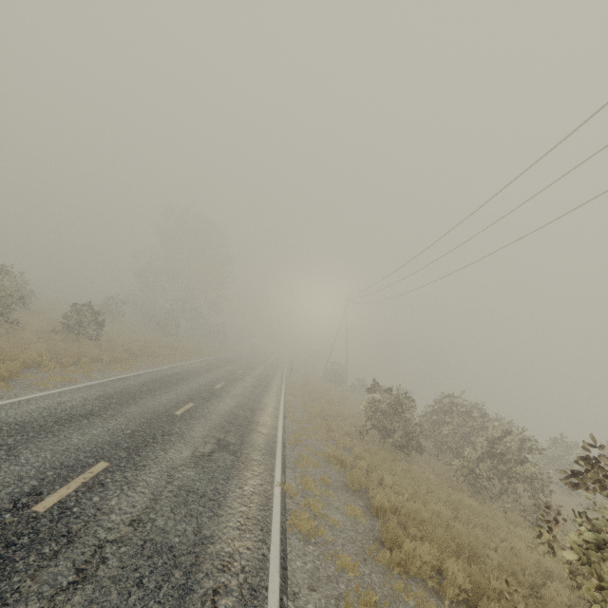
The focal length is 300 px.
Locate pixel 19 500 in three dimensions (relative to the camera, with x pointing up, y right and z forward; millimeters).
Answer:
(-2924, -4241, 4531)

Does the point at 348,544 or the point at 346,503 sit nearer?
the point at 348,544

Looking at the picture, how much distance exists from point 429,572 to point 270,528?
10.8 feet

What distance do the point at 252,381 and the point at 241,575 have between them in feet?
56.8

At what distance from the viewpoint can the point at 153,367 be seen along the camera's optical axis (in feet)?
58.8

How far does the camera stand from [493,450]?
1130 centimetres

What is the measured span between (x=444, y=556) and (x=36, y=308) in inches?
1282

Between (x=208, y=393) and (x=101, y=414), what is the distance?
6.01 meters

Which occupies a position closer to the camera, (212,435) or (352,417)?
(212,435)

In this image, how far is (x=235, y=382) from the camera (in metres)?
19.1

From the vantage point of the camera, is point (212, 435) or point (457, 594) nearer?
point (457, 594)

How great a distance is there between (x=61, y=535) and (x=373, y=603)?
4726 millimetres

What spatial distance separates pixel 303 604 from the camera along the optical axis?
177 inches

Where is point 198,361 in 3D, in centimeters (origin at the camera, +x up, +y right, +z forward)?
(-454, -837, 2403)

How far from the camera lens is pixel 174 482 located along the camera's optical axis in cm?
622

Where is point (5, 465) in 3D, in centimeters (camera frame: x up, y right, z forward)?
(-277, -511, 520)

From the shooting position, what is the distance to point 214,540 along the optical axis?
4.99m

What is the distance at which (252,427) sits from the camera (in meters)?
11.3

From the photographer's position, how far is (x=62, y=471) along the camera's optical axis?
548cm

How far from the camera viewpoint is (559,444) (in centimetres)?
1788

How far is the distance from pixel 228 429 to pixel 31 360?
8.17 meters

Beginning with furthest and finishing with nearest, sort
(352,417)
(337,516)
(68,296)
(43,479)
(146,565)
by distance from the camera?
(68,296) > (352,417) > (337,516) > (43,479) > (146,565)

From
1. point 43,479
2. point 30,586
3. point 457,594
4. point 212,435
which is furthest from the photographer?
point 212,435
